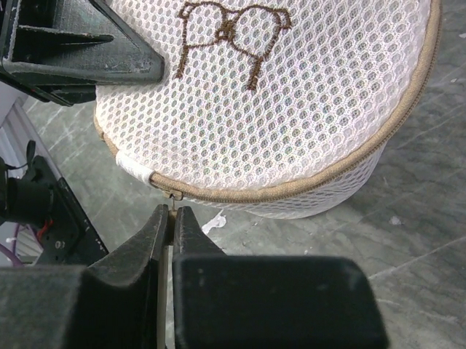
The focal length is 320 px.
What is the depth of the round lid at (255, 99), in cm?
14.2
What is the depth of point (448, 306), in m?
0.197
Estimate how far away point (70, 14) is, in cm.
17.2
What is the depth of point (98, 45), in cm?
16.6
